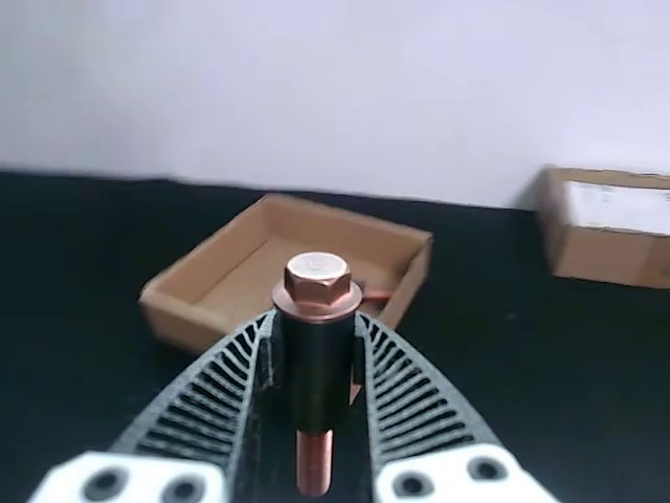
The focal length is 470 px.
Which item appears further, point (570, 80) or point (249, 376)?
point (570, 80)

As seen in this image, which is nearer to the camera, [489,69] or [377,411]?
[377,411]

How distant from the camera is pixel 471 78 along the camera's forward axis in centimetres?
43.8

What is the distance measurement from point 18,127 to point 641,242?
0.66m

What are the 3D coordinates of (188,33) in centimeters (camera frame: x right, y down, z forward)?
(-13.8, -20.7, 47.0)

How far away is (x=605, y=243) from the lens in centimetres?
38.7

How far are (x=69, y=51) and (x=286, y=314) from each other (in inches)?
20.26

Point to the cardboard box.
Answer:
(200, 300)

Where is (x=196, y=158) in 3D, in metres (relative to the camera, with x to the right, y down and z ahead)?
(-0.152, -0.097, 0.543)

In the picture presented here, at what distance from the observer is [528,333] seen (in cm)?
35.8

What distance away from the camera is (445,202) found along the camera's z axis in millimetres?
538

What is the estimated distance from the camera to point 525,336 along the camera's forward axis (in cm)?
35.5

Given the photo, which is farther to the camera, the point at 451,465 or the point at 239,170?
the point at 239,170

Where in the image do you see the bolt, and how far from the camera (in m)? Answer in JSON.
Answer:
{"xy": [317, 282], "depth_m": 0.120}

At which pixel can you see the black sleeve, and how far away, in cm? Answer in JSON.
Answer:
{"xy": [314, 366], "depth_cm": 12.5}

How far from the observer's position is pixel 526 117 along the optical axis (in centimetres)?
44.8

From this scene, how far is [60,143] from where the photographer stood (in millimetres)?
569

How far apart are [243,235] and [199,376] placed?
13.24 inches

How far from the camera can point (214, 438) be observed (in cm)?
8.6

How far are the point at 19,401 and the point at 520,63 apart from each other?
48.0cm
